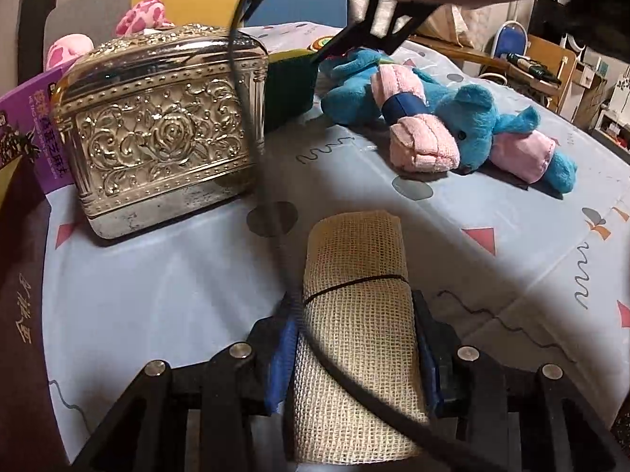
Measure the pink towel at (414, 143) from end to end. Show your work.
Real size ≈ 5.3 cm
Endpoints: (390, 143), (456, 143)
Size in the image = 456 - 390 = 66 px
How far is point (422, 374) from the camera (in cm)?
8.0
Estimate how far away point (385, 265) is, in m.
0.114
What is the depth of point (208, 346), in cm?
10.0
